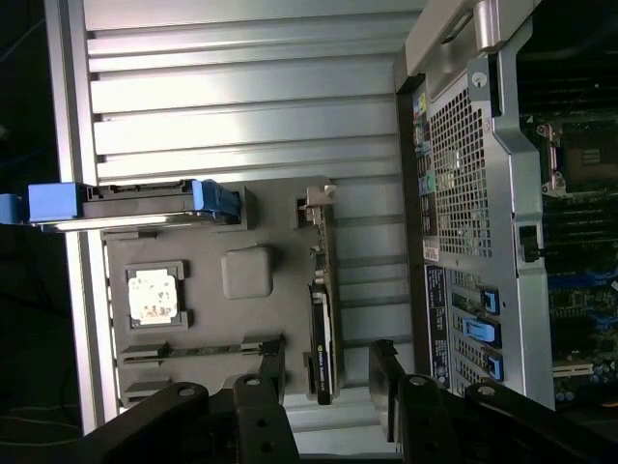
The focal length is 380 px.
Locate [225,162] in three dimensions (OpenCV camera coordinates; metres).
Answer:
(-0.080, -0.072, 0.370)

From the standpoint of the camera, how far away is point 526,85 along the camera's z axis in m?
0.351

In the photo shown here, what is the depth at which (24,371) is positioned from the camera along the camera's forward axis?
121.5 centimetres

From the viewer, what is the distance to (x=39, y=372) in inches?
47.82

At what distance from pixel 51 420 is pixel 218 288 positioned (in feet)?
4.170

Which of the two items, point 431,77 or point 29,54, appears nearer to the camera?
point 431,77

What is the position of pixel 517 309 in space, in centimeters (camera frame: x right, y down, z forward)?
(11.5, 4.0, 20.7)

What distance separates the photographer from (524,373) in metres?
0.206

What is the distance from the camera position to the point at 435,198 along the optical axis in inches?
12.47

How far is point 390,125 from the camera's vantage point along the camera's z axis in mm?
370

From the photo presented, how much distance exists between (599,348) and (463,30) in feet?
1.057

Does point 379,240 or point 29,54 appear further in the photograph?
point 29,54

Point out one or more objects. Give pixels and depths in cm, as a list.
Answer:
- gpu (324,329): 29.2 cm
- square chip (155,296): 34.8 cm
- tray (250,276): 22.5 cm

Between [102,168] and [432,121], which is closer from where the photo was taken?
[432,121]

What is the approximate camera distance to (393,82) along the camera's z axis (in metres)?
0.368

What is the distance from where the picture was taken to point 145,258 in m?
0.362

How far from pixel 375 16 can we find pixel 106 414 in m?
0.471

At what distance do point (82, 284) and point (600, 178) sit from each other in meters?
0.508
